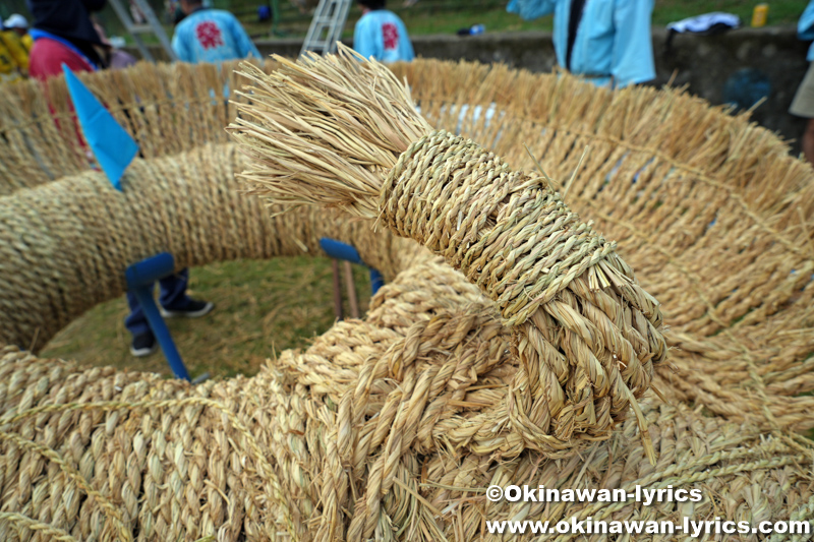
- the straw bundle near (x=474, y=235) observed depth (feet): 2.6
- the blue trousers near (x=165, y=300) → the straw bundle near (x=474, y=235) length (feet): 7.4
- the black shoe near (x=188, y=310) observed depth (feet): 8.9
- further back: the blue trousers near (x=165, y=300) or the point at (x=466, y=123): blue trousers near (x=165, y=300)
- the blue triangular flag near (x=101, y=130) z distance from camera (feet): 5.1
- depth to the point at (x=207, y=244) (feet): 5.6
